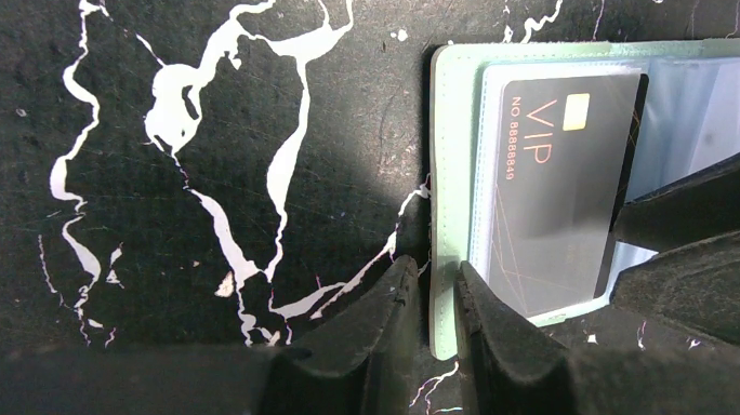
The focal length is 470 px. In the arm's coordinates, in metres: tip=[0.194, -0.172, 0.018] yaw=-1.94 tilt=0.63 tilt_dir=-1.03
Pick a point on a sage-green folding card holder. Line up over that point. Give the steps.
Sage-green folding card holder: pixel (721, 79)
Spot straight below the gripper: (433, 268)
Error right in the picture ≈ 0.109 m
Error up in the picture ≈ 0.055 m
Picture right, in the arm's axes = (cos(yaw), sin(yaw)) = (cos(-1.94), sin(-1.94)) = (-0.361, -0.933)
Picture up, in the arm's axes = (-sin(yaw), cos(yaw)) = (0.933, -0.361)
Move = error right × picture right + error up × picture up = 0.109 × (-0.361, -0.933) + 0.055 × (0.933, -0.361) = (0.012, -0.122) m
New position = tip + move = (0.194, -0.172) + (0.012, -0.122) = (0.206, -0.294) m
Distance to move = √(0.012² + (-0.122)²) = 0.123 m
Lined up before moving (within 0.02 m)? 0.123 ≥ 0.02, so no
